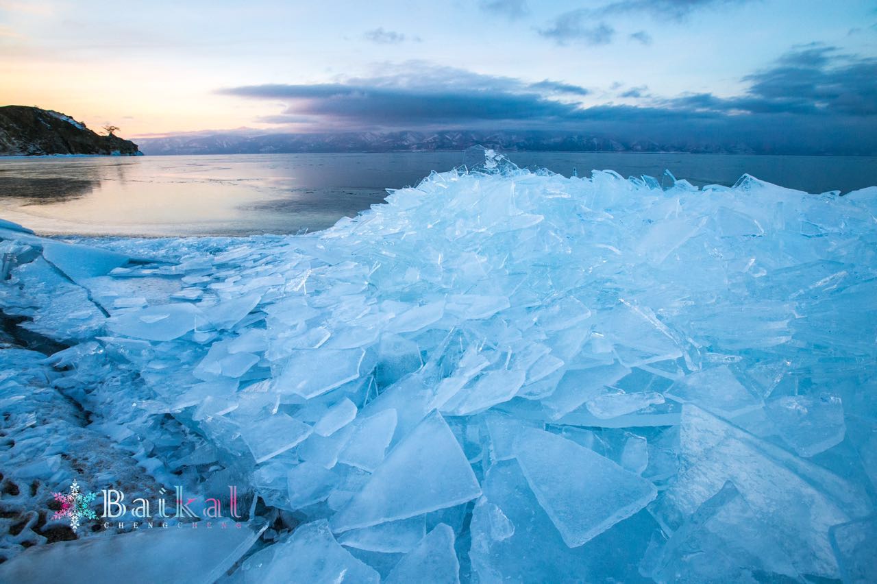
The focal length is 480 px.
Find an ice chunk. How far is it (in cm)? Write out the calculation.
Position in the image: (762, 487)
Opposite edges: (682, 447), (846, 521)
Span in pixels = √((846 - 682)² + (521 - 447)²) = 180 px
True span ≈ 45.0 cm
Distance from the camera = focal length × true span / span in pixels = 480 × 45.0 / 180 = 120.0 cm
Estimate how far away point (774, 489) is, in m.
1.18
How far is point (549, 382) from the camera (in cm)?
159.2
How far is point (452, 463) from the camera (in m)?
1.37
